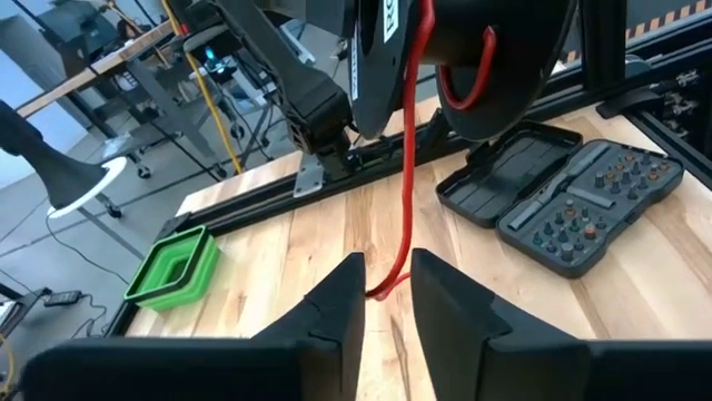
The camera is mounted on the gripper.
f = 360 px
How much distance lies between point x=542, y=179 and point x=258, y=111, point to point in cm? Number only.
248.1
How much distance lies between point x=435, y=56 and point x=61, y=215, point to point in cm? Number only.
186.7
How much distance lies between point x=550, y=270 and point x=51, y=358, point to point in cm? Number only.
35.8
How far is point x=550, y=270 from me, looking through this camera in cm? Number only.
32.6
Which would the camera see as farther away: point x=61, y=215 or point x=258, y=111?
point x=258, y=111
please estimate depth for point x=435, y=56
Use cm. Number only.
9.3
Find the distance between point x=51, y=358 and the camera. Use cm. Number only.
3.4
